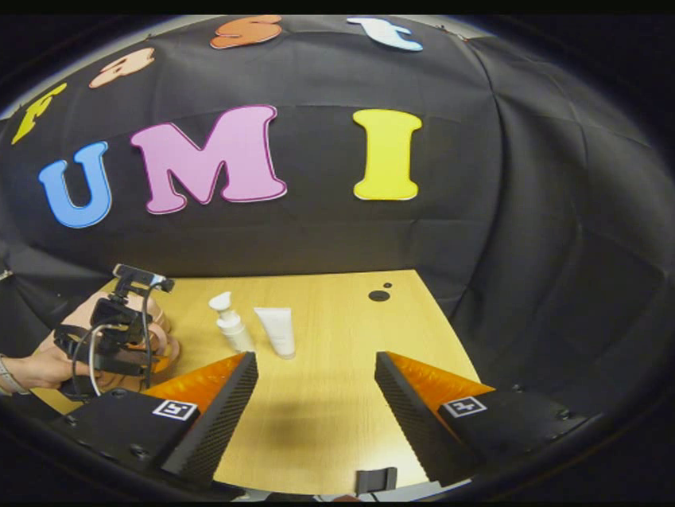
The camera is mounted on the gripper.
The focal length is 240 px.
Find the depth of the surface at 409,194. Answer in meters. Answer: 0.552 m
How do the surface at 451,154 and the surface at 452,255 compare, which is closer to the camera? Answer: the surface at 451,154
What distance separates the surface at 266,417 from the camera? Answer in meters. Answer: 0.283 m
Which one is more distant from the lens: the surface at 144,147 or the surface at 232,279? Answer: the surface at 232,279
